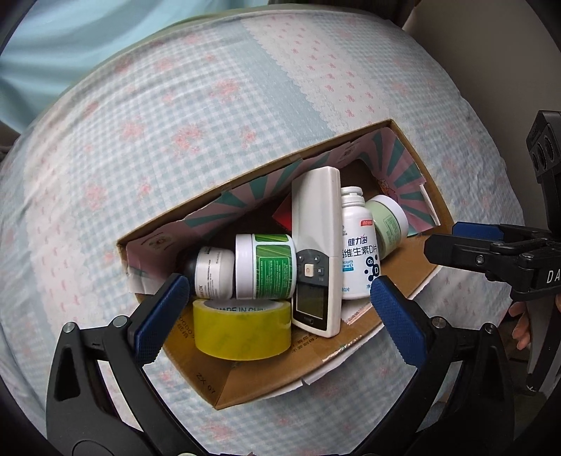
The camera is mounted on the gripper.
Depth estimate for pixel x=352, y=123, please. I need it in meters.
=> 0.327 m or so.
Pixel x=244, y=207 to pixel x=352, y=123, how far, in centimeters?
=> Just about 23.9 cm.
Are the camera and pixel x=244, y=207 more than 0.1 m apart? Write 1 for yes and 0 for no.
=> 1
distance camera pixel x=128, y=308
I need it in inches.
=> It's 8.7 in away.
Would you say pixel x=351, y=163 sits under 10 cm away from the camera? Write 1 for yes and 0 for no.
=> 0
